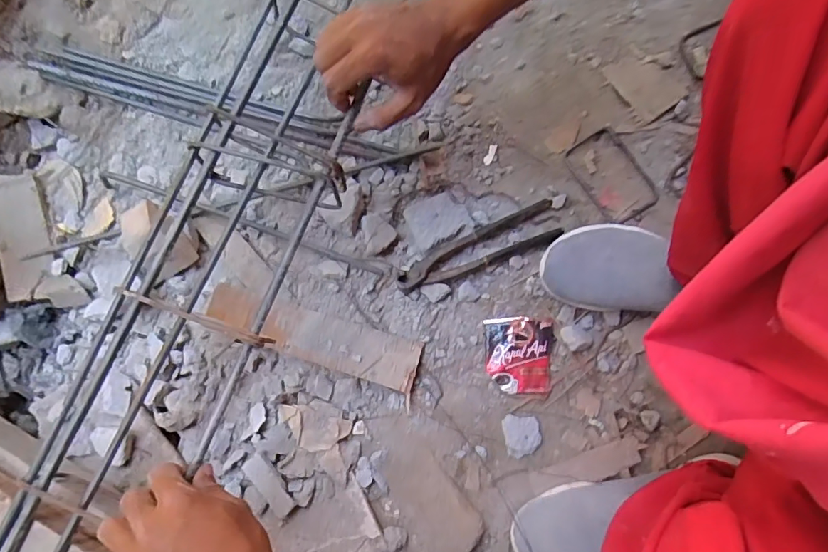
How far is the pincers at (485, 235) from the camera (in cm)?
63.2
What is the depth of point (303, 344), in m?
0.592
